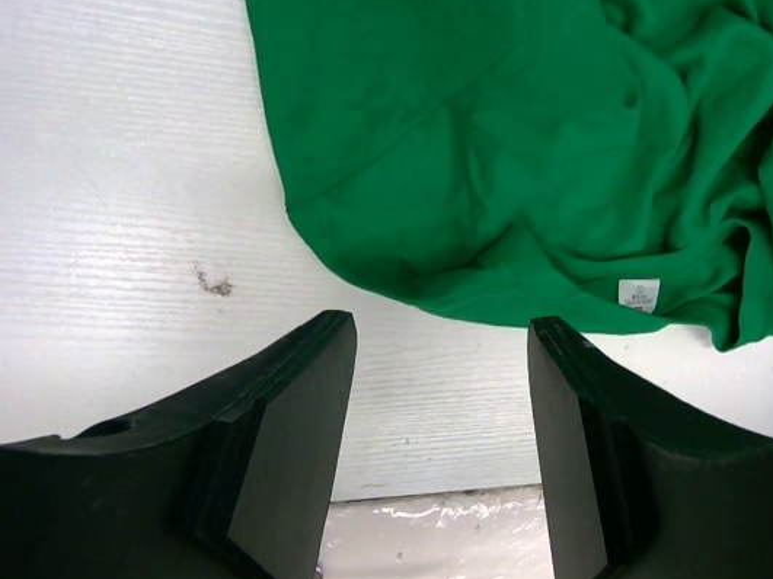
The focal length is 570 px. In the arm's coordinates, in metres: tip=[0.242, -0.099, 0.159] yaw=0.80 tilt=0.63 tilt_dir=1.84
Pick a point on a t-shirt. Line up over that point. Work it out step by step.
T-shirt: pixel (622, 115)
Spot straight below the gripper: (349, 200)
Error right in the picture ≈ 0.116 m
Error up in the picture ≈ 0.041 m
Picture right, in the arm's axes = (cos(yaw), sin(yaw)) = (cos(0.80), sin(0.80)) = (0.697, 0.717)
Picture up, in the arm's axes = (-sin(yaw), cos(yaw)) = (-0.717, 0.697)
Move = error right × picture right + error up × picture up = 0.116 × (0.697, 0.717) + 0.041 × (-0.717, 0.697) = (0.051, 0.112) m
Target = tip + move = (0.242, -0.099) + (0.051, 0.112) = (0.293, 0.013) m
Length of the move = √(0.051² + 0.112²) = 0.123 m
Lined up to begin with (within 0.02 m)? 0.123 ≥ 0.02, so no
